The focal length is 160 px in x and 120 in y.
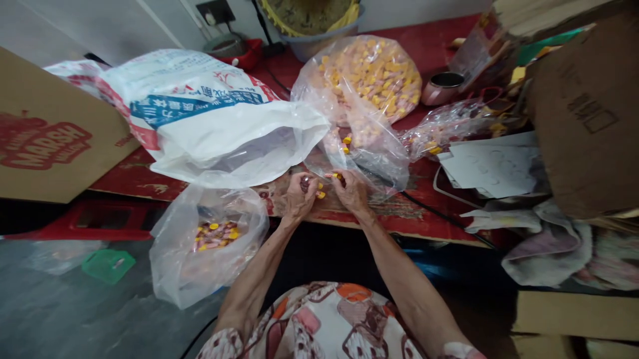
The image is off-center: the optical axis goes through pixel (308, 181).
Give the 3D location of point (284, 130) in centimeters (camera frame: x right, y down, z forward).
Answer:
(-7.9, -22.1, 51.2)

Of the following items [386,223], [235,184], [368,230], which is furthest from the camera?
[235,184]

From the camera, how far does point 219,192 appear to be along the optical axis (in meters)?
0.395

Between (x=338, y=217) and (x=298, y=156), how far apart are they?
249mm

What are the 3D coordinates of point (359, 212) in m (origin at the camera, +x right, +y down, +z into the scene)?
(0.110, 0.091, 0.334)

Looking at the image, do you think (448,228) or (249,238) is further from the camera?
(249,238)

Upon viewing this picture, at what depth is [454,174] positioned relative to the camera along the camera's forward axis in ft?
1.036

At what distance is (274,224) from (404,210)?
1.080ft

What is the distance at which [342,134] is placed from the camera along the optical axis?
0.503 meters

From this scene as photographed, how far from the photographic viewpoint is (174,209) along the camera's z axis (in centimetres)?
35.9

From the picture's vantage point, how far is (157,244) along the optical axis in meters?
0.371

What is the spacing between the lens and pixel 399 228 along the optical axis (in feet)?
1.129

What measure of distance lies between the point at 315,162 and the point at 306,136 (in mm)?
100

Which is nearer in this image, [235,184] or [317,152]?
[235,184]

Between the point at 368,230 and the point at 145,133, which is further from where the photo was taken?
the point at 145,133

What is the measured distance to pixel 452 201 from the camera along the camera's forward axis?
13.70 inches

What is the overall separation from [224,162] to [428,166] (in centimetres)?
58.0

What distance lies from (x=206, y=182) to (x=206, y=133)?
0.506 feet

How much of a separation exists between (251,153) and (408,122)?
19.97 inches

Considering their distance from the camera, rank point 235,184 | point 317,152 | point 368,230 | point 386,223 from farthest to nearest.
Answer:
1. point 317,152
2. point 235,184
3. point 386,223
4. point 368,230

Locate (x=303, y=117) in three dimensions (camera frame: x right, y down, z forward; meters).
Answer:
(-0.013, -0.220, 0.407)

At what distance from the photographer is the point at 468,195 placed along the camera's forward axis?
345 mm

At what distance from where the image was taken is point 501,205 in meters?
0.318
